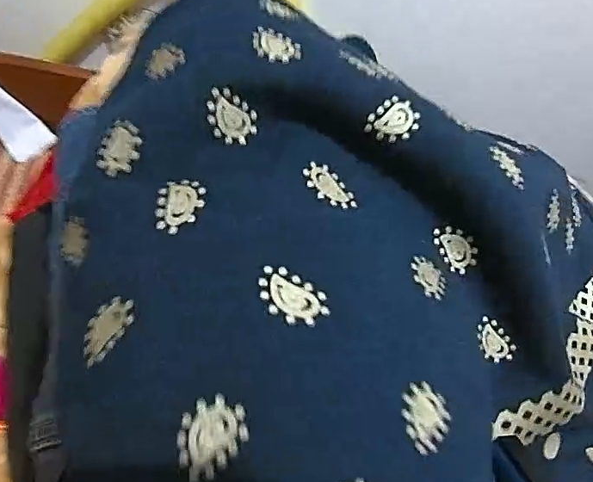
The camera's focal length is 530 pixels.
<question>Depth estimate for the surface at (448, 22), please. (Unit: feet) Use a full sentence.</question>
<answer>The z-distance from the camera to the surface at (448, 22) is 4.1 ft.</answer>
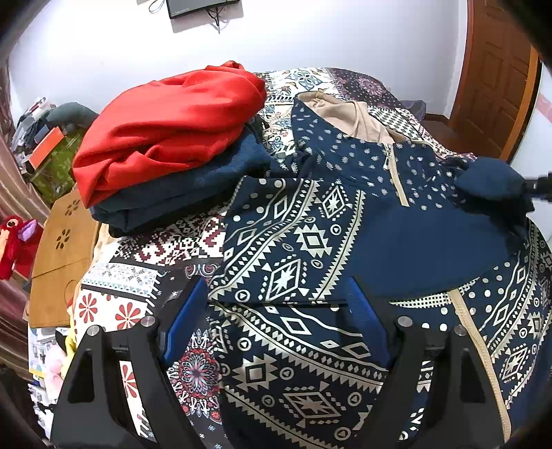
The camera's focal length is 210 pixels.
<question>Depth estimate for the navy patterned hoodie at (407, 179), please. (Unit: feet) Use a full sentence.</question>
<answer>The z-distance from the camera to the navy patterned hoodie at (407, 179) is 0.9 ft.</answer>
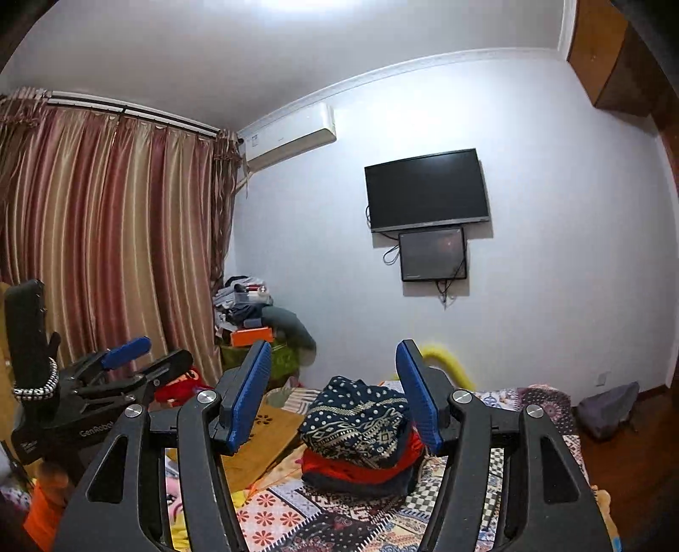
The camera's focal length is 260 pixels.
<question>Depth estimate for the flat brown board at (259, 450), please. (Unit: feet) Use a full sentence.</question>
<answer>The z-distance from the camera to the flat brown board at (259, 450) is 2.4 ft.</answer>
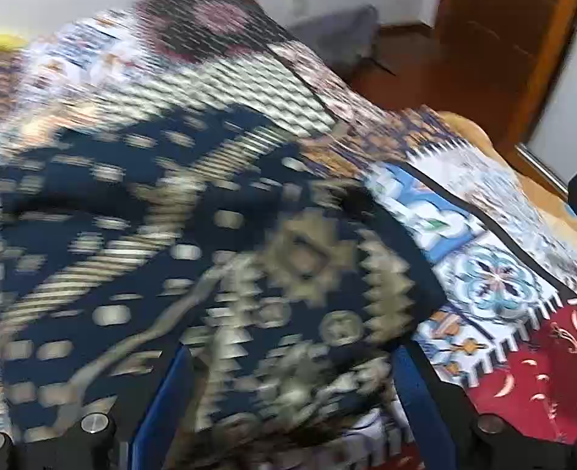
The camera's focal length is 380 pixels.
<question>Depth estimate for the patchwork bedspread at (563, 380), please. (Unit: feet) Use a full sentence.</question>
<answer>The z-distance from the camera to the patchwork bedspread at (563, 380) is 0.5 ft.</answer>
